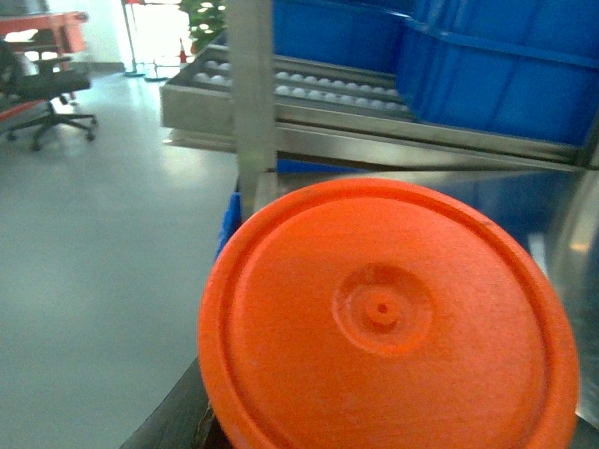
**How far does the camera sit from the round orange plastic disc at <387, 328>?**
~2.6 inches.

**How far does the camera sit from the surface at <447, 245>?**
~2.6 inches.

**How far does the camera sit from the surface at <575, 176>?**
~27.4 inches.

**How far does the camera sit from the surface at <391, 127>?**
~28.2 inches.

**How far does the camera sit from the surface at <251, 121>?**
~25.5 inches.

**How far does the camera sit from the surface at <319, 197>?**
~2.7 inches.

